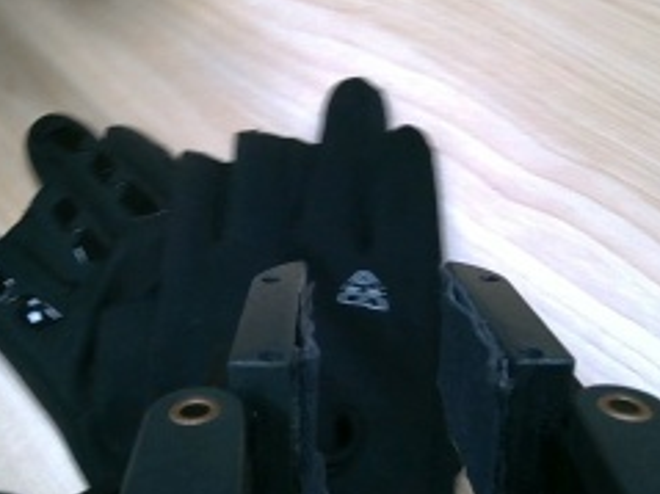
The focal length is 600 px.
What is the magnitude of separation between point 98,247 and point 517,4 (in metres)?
0.205

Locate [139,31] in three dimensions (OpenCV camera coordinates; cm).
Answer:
(-9.1, -10.2, 28.8)

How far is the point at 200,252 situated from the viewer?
205 millimetres

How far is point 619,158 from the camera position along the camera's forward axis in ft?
0.754

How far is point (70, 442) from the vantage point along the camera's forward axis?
0.199 meters

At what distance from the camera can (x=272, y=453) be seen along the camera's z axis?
73 millimetres

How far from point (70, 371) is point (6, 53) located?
0.579 feet

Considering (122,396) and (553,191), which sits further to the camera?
(553,191)

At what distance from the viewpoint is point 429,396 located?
179 mm

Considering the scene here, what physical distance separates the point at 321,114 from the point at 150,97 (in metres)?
0.079

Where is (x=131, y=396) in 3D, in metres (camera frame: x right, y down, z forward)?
(-0.066, 0.050, 0.198)

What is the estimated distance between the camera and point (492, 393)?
0.075 metres

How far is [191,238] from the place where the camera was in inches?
8.19

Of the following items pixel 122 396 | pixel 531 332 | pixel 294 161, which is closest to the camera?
pixel 531 332

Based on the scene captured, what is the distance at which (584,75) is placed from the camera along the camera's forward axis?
24.8 centimetres

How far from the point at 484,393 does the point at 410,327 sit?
112 mm

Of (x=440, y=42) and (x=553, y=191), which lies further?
(x=440, y=42)

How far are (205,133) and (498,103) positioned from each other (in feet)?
0.401

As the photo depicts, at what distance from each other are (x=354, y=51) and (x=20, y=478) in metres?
0.214

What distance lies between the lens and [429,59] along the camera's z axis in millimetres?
261

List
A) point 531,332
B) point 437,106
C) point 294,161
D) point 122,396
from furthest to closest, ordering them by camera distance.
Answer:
point 437,106 > point 294,161 > point 122,396 > point 531,332

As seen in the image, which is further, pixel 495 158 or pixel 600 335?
pixel 495 158

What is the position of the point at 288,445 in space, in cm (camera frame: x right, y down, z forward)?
(-0.5, 2.5, 7.3)
